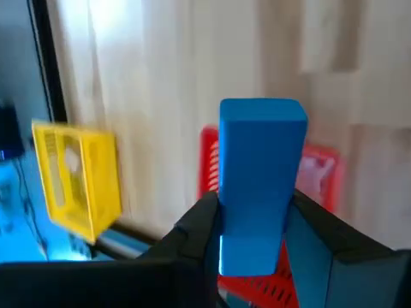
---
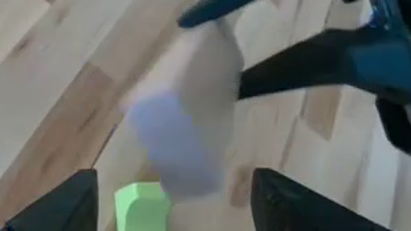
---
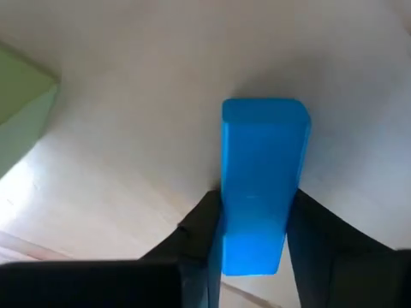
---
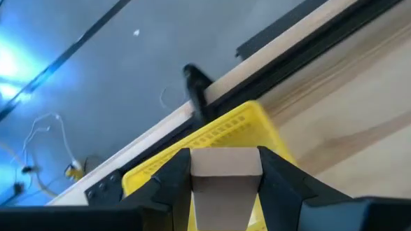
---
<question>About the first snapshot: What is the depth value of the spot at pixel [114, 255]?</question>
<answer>Approximately 0.444 m</answer>
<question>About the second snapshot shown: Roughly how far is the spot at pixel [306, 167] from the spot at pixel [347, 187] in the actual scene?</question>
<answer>Approximately 0.048 m</answer>
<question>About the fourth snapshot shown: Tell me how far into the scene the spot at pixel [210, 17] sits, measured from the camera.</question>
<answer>Approximately 1.248 m</answer>
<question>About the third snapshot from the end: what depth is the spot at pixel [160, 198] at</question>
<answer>Approximately 0.269 m</answer>
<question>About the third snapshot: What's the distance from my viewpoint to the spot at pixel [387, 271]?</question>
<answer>Approximately 0.042 m</answer>
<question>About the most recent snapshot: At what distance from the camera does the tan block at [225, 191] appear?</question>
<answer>Approximately 0.095 m</answer>
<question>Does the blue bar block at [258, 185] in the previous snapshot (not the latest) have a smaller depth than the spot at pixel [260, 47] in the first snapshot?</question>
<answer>Yes</answer>
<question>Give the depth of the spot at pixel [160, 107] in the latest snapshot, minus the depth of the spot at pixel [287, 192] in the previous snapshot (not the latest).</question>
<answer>1.168 m</answer>
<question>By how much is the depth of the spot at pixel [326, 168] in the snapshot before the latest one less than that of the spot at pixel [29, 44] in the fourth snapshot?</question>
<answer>1.721 m</answer>
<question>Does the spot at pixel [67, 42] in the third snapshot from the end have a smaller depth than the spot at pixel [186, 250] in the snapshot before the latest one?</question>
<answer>No</answer>
